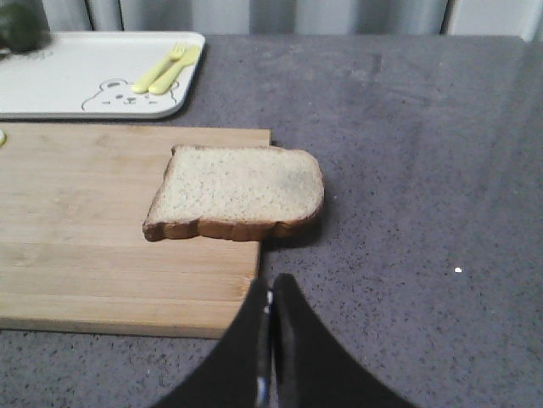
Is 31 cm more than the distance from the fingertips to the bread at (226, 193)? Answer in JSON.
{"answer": true}
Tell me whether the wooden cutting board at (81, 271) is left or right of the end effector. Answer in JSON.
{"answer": "left"}
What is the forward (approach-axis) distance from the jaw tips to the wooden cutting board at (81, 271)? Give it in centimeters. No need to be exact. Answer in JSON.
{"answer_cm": 16}
